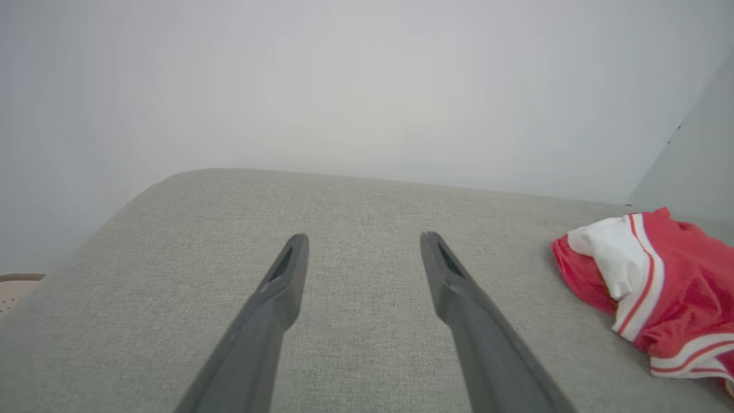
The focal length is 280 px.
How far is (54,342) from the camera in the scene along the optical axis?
19.9cm

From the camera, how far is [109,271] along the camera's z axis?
26.3 centimetres

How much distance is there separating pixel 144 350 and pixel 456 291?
0.241 m

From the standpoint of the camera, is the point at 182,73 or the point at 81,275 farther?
the point at 182,73

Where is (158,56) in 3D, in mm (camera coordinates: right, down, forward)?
(-362, -250, 480)

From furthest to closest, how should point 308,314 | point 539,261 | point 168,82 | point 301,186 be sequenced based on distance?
1. point 168,82
2. point 301,186
3. point 539,261
4. point 308,314

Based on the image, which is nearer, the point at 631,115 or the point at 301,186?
the point at 301,186

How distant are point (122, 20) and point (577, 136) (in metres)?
0.881

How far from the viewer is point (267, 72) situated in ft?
1.645

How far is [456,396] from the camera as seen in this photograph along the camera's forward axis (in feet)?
0.635

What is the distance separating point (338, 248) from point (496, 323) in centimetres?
24.8

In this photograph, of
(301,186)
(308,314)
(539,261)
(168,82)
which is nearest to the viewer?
(308,314)

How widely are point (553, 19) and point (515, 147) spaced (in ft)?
0.784

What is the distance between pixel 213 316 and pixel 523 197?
0.427m

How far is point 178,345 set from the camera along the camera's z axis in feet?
0.676

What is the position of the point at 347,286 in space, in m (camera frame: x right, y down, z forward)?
(-0.017, 0.080, 0.262)

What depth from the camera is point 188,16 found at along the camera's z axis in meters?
0.447

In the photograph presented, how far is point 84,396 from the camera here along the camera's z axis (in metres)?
0.173

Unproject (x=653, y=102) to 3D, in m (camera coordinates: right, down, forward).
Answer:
(0.590, -0.200, 0.553)

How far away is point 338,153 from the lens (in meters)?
0.596

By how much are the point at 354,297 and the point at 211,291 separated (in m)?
0.126

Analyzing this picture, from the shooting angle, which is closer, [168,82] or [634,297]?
[634,297]

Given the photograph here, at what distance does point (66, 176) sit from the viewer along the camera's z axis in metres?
0.606
